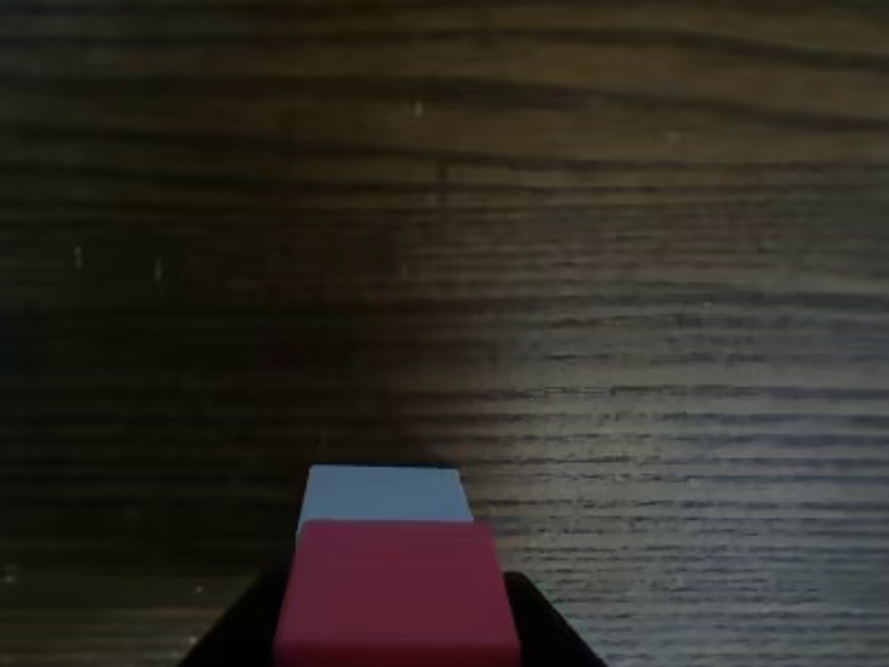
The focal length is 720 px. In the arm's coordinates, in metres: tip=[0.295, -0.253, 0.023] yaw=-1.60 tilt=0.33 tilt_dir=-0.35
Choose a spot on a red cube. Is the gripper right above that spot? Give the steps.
Red cube: pixel (394, 639)
Going straight down, the gripper lands at: (388, 615)
Error right in the picture ≈ -0.001 m
Error up in the picture ≈ 0.011 m (measured in the arm's xy plane; from this camera angle, the point appears below the landing spot)
Picture right, in the arm's axes = (cos(yaw), sin(yaw)) = (cos(-1.60), sin(-1.60)) = (-0.029, -1.000)
Picture up, in the arm's axes = (-sin(yaw), cos(yaw)) = (1.000, -0.029)
Move = error right × picture right + error up × picture up = -0.001 × (-0.029, -1.000) + 0.011 × (1.000, -0.029) = (0.011, 0.001) m
New position = tip + move = (0.295, -0.253) + (0.011, 0.001) = (0.306, -0.252) m
Length of the move = √(0.011² + 0.001²) = 0.011 m
Lined up (within 0.02 m)? 0.011 < 0.02, so yes
